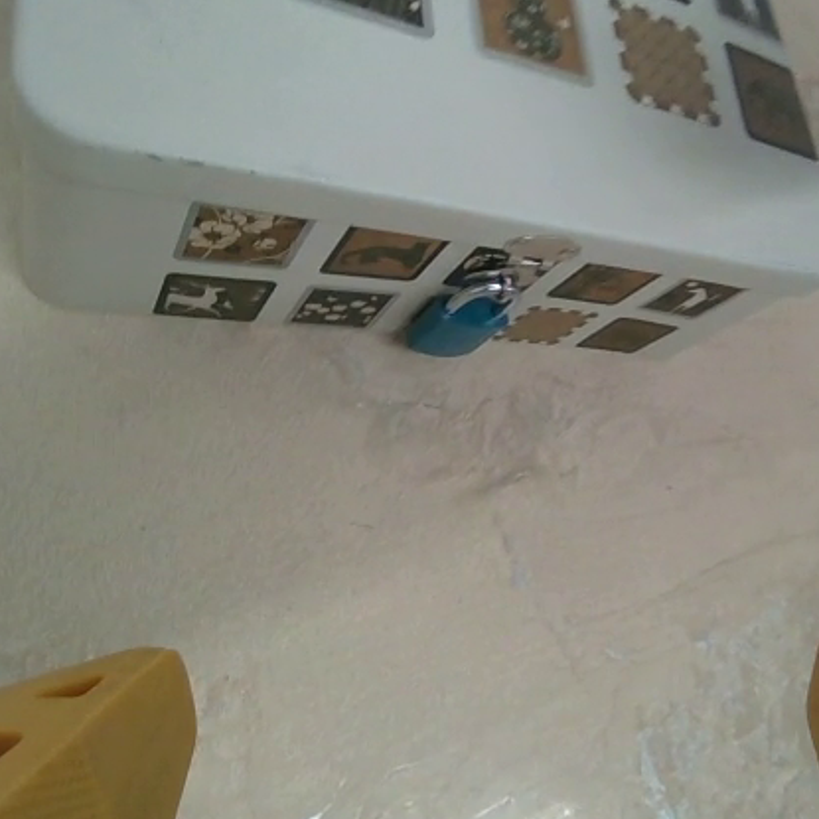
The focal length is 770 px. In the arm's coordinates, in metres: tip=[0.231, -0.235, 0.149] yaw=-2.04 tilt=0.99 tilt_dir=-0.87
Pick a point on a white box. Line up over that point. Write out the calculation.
White box: pixel (395, 113)
Going straight down, the gripper lands at: (231, 707)
Offset right in the image ≈ -0.002 m
Offset up in the image ≈ 0.126 m
Image right, in the arm's axes = (cos(yaw), sin(yaw)) = (cos(-2.04), sin(-2.04)) = (-0.452, -0.892)
Image up, in the arm's axes = (-sin(yaw), cos(yaw)) = (0.892, -0.452)
Move = offset right × image right + offset up × image up = -0.002 × (-0.452, -0.892) + 0.126 × (0.892, -0.452) = (0.113, -0.055) m
Target = tip + move = (0.231, -0.235) + (0.113, -0.055) = (0.344, -0.290) m
Distance to move = √(0.113² + (-0.055)²) = 0.126 m
Lined up before moving (within 0.02 m)? 0.126 ≥ 0.02, so no
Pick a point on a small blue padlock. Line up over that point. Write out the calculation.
Small blue padlock: pixel (454, 318)
Going straight down, the gripper lands at: (231, 707)
Offset right in the image ≈ 0.043 m
Offset up in the image ≈ 0.109 m
Image right, in the arm's axes = (cos(yaw), sin(yaw)) = (cos(-2.04), sin(-2.04)) = (-0.452, -0.892)
Image up, in the arm's axes = (-sin(yaw), cos(yaw)) = (0.892, -0.452)
Move = offset right × image right + offset up × image up = 0.043 × (-0.452, -0.892) + 0.109 × (0.892, -0.452) = (0.078, -0.088) m
Target = tip + move = (0.231, -0.235) + (0.078, -0.088) = (0.309, -0.323) m
Distance to move = √(0.078² + (-0.088)²) = 0.118 m
Lined up before moving (within 0.02 m)? 0.118 ≥ 0.02, so no
